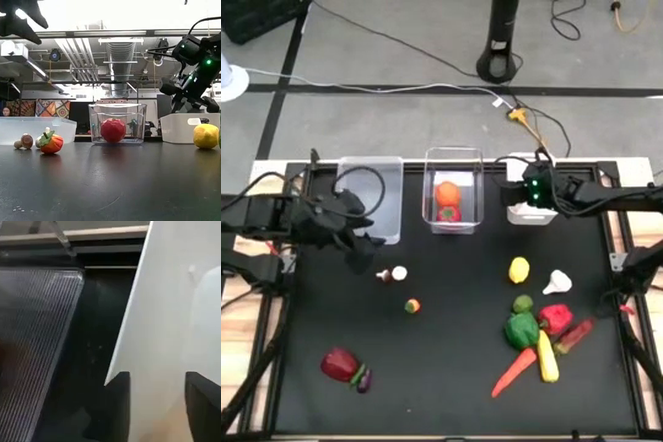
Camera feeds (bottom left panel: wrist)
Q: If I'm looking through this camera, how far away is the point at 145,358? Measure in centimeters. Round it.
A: 14
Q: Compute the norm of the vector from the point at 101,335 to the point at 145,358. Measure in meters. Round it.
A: 0.09
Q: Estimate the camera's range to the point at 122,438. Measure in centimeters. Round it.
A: 8
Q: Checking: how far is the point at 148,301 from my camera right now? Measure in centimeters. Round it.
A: 13
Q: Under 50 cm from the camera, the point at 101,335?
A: Yes.
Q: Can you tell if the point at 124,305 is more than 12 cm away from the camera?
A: Yes.
